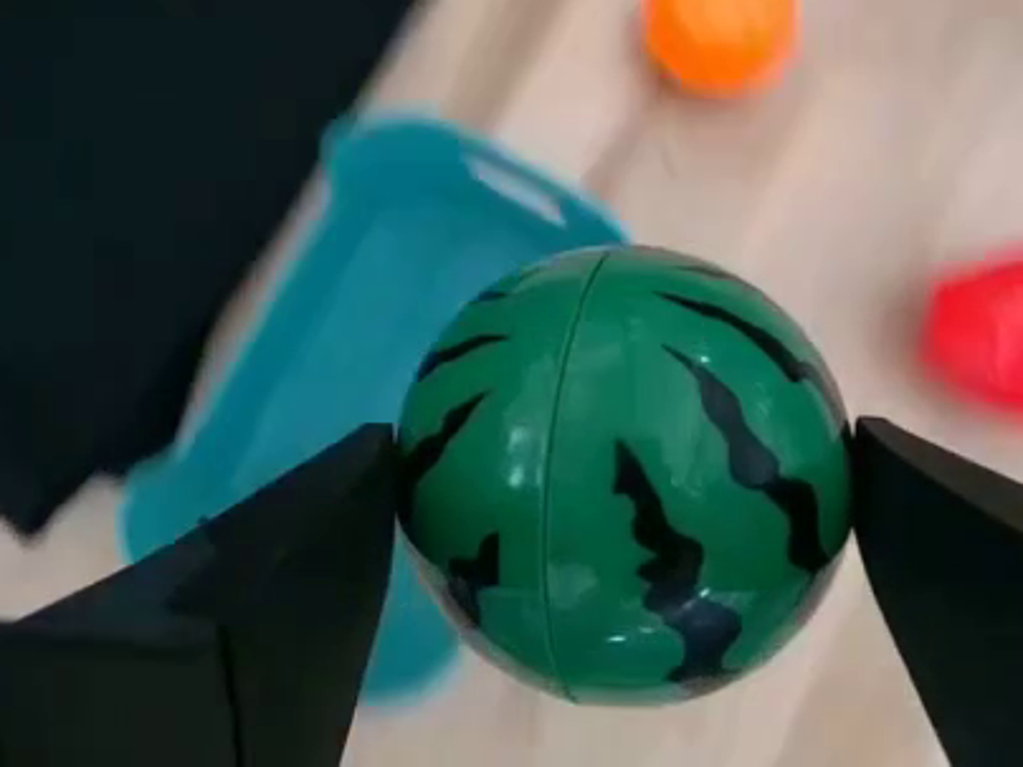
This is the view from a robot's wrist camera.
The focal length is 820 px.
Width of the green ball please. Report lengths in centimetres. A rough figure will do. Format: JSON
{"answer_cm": 5}
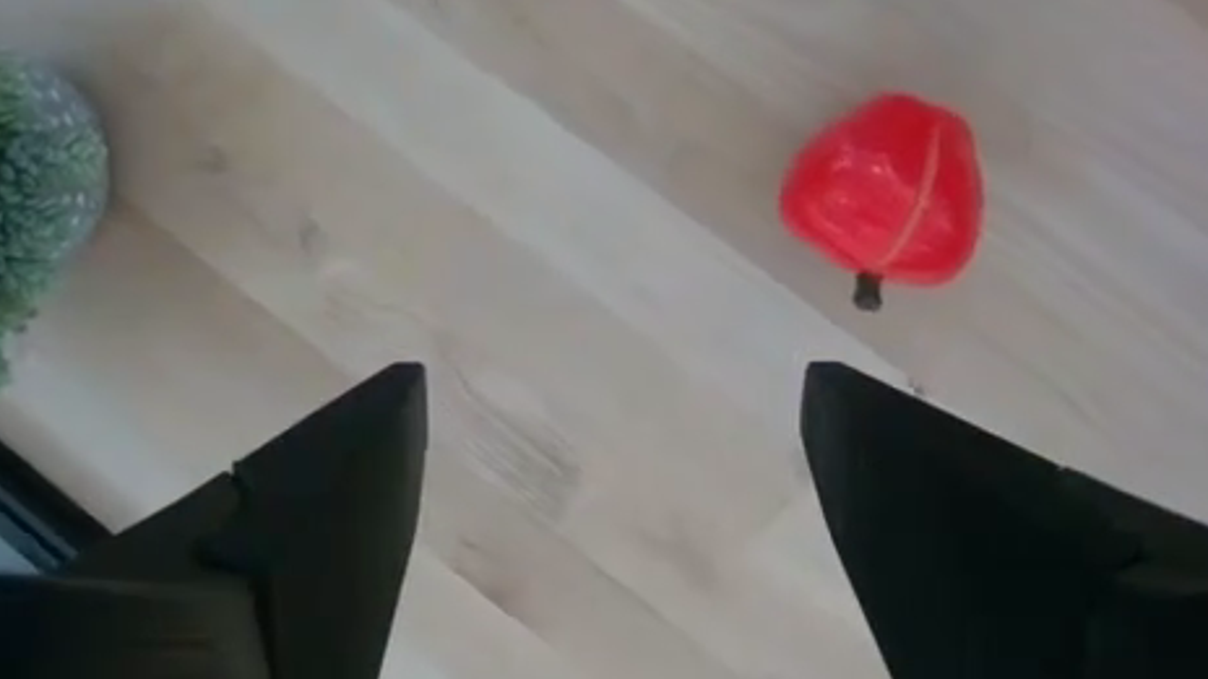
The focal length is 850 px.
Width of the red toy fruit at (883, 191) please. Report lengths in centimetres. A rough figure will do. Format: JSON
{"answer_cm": 5}
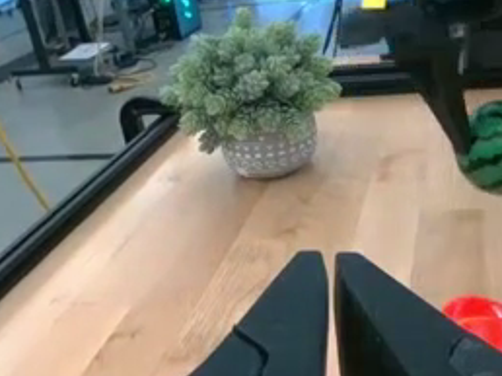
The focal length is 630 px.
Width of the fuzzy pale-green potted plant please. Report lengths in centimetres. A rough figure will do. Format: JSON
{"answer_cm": 13}
